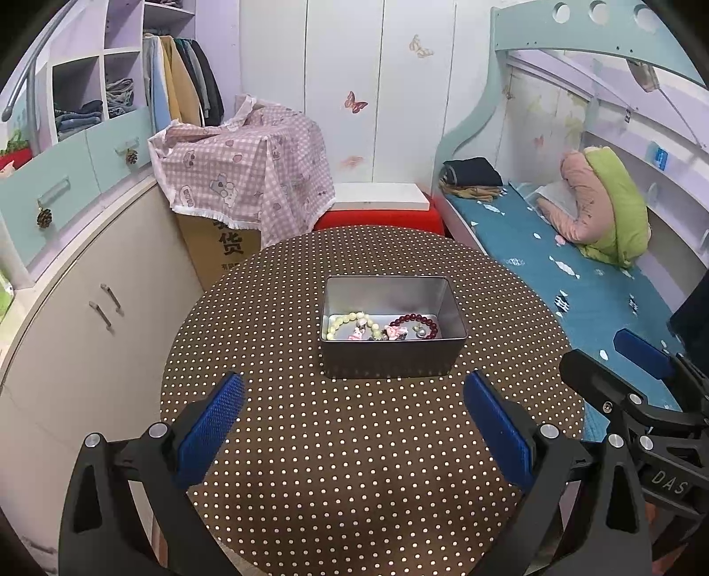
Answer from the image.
<question>What's the straight distance from the point at (311, 529) over to the point at (198, 201) (m)? Answer in JSON.</question>
<answer>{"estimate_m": 0.995}</answer>
<question>In this picture, how far from the camera is the point at (237, 457) (m)? Answer in JSON.</question>
<answer>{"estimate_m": 0.223}</answer>
<question>If you measured from the camera, how much farther would the point at (374, 62) be than the point at (198, 201) (m)? Answer in JSON.</question>
<answer>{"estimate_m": 0.245}</answer>
<question>How far from the camera would you say the point at (292, 332) is (m)? Answer in JSON.</question>
<answer>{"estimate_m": 0.342}</answer>
